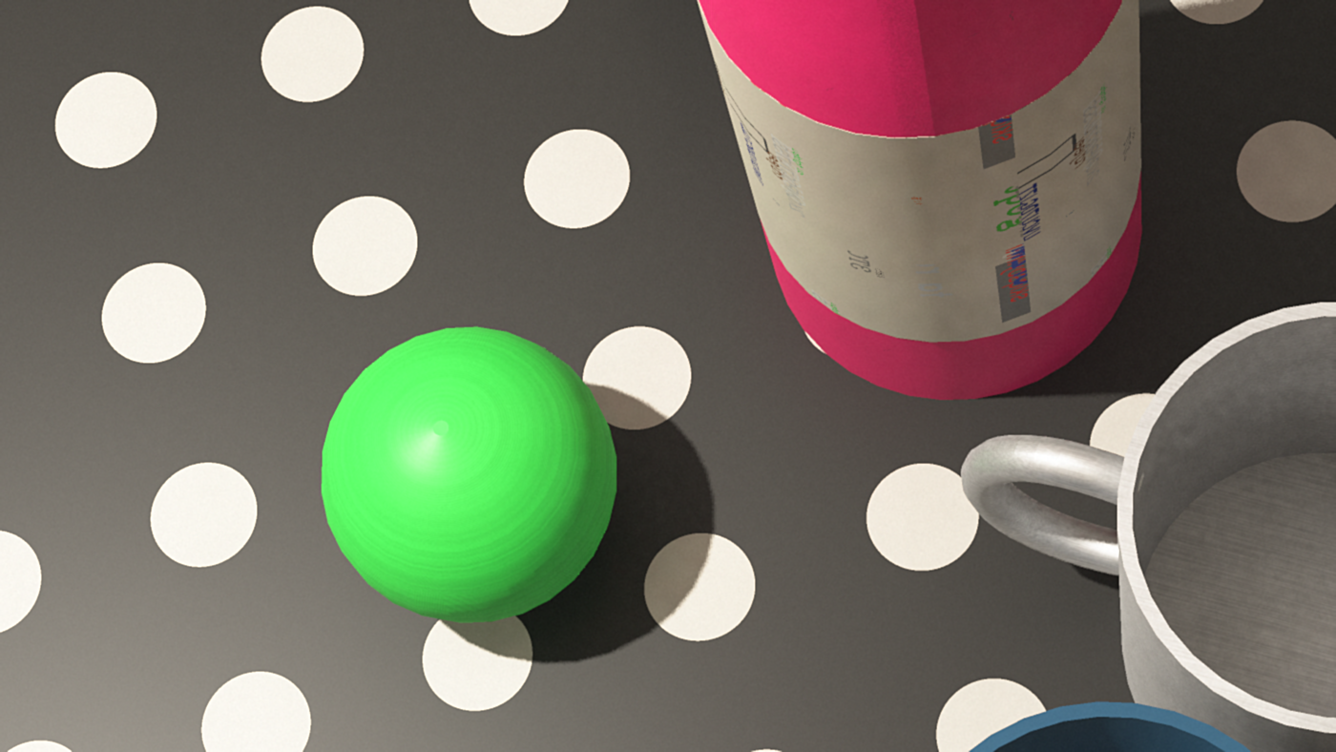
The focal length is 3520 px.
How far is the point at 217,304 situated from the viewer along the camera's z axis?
0.85 m

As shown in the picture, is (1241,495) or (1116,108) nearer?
(1116,108)

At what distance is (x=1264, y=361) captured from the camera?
0.74 meters

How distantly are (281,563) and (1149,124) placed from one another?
230 millimetres

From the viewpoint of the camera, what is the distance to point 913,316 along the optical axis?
2.525 feet

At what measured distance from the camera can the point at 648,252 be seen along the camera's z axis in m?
0.84

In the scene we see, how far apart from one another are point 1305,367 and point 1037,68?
0.394 ft

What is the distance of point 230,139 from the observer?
2.846 feet

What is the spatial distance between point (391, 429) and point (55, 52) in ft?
0.57

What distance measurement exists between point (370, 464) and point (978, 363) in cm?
14.0

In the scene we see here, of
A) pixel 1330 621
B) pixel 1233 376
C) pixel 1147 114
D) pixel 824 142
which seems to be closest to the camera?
pixel 824 142

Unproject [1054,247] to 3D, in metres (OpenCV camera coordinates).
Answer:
(0.082, -0.027, 0.749)

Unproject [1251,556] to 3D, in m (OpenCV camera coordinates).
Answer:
(0.132, 0.041, 0.795)

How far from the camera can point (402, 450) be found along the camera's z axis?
0.76 meters

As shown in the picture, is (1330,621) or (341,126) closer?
(1330,621)

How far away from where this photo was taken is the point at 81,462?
2.770 ft

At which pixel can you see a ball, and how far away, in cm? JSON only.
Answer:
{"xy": [469, 474], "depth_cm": 76.1}

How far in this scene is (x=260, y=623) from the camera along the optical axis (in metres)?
0.82
